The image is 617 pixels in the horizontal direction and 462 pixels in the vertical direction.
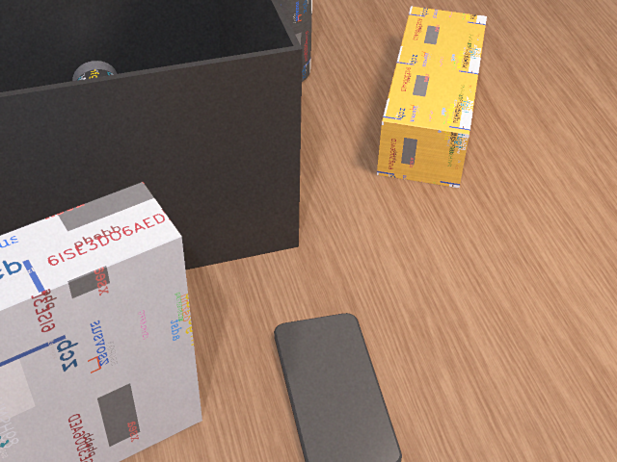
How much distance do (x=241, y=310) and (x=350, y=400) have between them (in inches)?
5.24

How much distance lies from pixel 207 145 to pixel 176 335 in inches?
6.82

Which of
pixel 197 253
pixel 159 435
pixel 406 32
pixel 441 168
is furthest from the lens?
pixel 406 32

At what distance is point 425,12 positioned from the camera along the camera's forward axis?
1.02 metres

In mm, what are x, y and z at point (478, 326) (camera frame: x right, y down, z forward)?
(146, 82, 813)

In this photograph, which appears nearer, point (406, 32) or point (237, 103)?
point (237, 103)

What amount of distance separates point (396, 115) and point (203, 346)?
287 mm

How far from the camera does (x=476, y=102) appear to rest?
1026mm

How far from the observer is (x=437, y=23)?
3.295 feet

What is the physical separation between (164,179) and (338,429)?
0.24 m

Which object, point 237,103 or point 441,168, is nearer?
point 237,103

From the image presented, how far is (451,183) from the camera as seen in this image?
0.93m

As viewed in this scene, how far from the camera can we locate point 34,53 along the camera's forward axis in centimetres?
98.9

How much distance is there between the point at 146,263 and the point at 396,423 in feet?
0.87

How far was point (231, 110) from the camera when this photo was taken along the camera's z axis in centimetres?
73.6

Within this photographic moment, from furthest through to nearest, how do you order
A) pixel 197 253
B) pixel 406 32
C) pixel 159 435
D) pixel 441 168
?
pixel 406 32
pixel 441 168
pixel 197 253
pixel 159 435

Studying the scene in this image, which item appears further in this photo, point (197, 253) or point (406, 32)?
point (406, 32)

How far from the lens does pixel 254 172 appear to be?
0.79m

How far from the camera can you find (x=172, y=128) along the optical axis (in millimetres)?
732

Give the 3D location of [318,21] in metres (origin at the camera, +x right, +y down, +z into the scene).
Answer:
(0.012, -0.249, 1.126)

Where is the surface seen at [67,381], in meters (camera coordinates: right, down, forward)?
(-0.158, 0.099, 0.622)

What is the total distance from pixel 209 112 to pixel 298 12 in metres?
0.28

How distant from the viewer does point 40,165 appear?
0.72 metres
